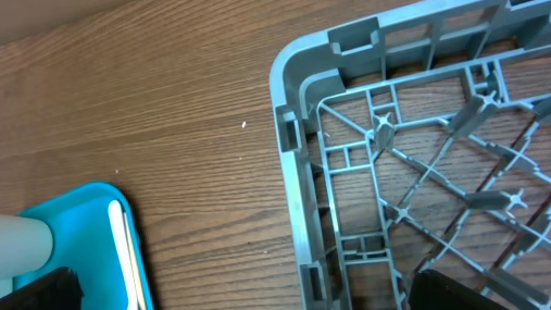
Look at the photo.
Which vertical line of a 3x3 composition grid lies closer to the grey rack at (x=534, y=5): right or left? Right
Suppose a fan blew on the grey rack at (x=534, y=5) from the side that faces away from the centre of the picture. Which way would it get pushed, right or left? Left
